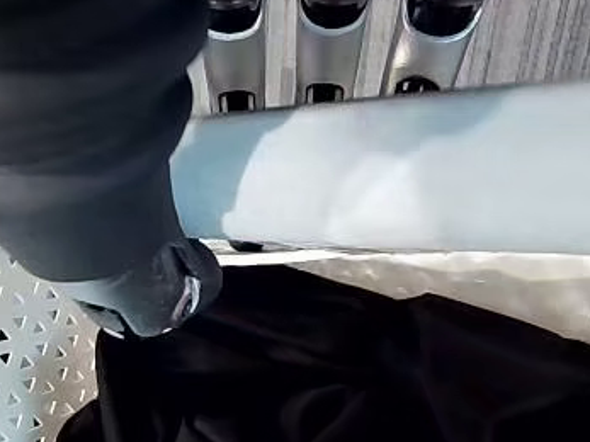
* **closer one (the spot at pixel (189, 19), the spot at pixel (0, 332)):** spot at pixel (189, 19)
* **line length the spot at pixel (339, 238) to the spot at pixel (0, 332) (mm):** 185
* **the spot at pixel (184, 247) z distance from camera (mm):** 84
